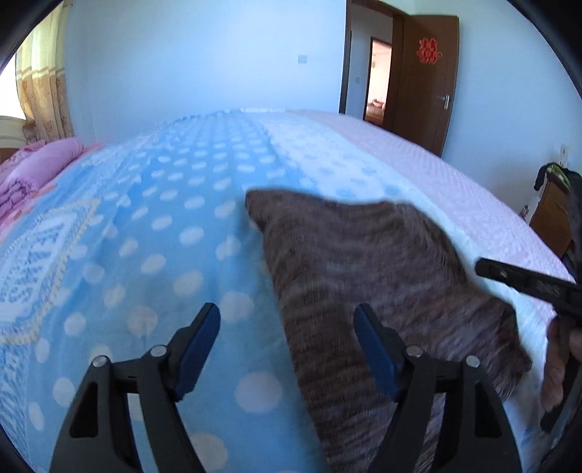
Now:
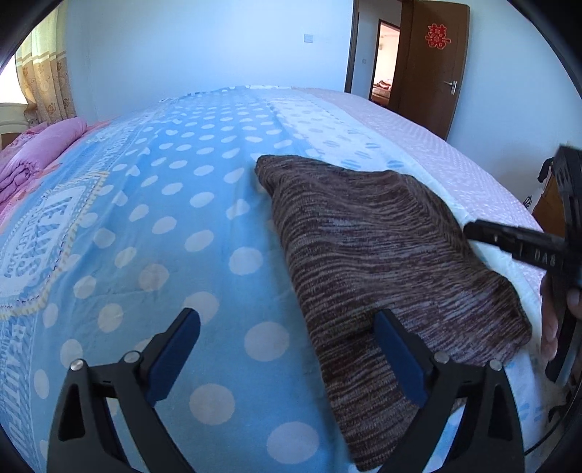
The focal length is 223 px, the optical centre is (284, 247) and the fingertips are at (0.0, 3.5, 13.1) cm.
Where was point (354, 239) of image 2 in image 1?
[346, 283]
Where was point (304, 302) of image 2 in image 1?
[295, 356]
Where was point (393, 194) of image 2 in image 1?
[389, 227]
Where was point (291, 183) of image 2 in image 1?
[280, 220]
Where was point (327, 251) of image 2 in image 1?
[318, 300]
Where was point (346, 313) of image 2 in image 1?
[337, 372]
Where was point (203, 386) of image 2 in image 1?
[196, 435]
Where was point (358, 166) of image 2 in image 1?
[354, 195]
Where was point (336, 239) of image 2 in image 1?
[328, 283]
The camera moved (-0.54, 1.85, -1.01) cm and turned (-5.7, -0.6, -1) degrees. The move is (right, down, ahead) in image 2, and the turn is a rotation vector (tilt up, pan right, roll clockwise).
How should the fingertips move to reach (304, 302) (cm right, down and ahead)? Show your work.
Match in image 1: (295, 356)
Lens distortion: too large to triangulate
Depth by eye: about 13.7 cm
Right of the camera = (x - centre x) * depth / focal length = (304 - 284) * 13.7 / 223 = 1.2 cm
Down from the camera = (y - centre y) * depth / focal length = (302 - 247) * 13.7 / 223 = 3.4 cm
From the fingertips = (right, down, depth) - fingertips = (1.2, 3.4, 13.7) - (0.0, 3.5, 13.1) = (1.2, -0.1, 0.6) cm
Between the fingers? maybe
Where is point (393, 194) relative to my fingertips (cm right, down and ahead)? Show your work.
Match in image 1: (389, 227)
Lens distortion: too large to triangulate
Depth by eye: about 21.5 cm
Right of the camera: about 11.8 cm
Down from the camera: about -5.8 cm
From the fingertips = (right, down, depth) - fingertips = (11.8, -5.8, 21.5) - (0.0, 3.5, 13.1) = (11.8, -9.3, 8.4) cm
Between the fingers? no
